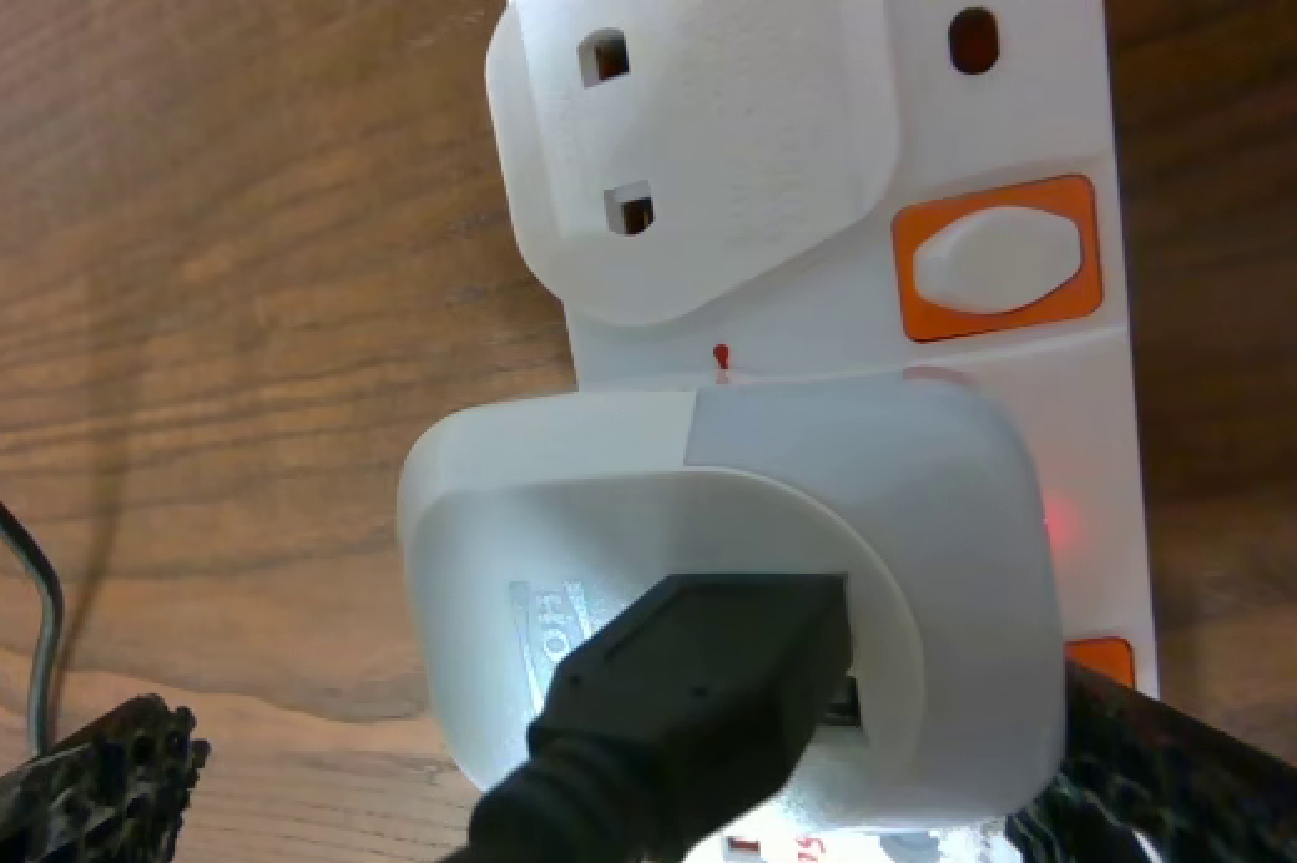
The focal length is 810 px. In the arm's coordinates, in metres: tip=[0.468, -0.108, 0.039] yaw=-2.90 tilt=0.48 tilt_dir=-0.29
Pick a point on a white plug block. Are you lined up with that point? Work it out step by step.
White plug block: at (602, 530)
Where the gripper would land: (554, 742)
Gap right in the picture ≈ 0.008 m
Gap up in the picture ≈ 0.030 m
Picture right, in the arm's axes = (cos(yaw), sin(yaw)) = (cos(-2.90), sin(-2.90)) = (-0.971, -0.239)
Picture up, in the arm's axes = (-sin(yaw), cos(yaw)) = (0.239, -0.971)
Move = gap right · picture right + gap up · picture up = 0.008 · (-0.971, -0.239) + 0.030 · (0.239, -0.971) = (-0.001, -0.031) m
Goal = tip + move = (0.468, -0.108) + (-0.001, -0.031) = (0.467, -0.139) m
Length of the move = √((-0.001)² + (-0.031)²) = 0.031 m
Lined up (within 0.02 m)? 0.031 ≥ 0.02, so no
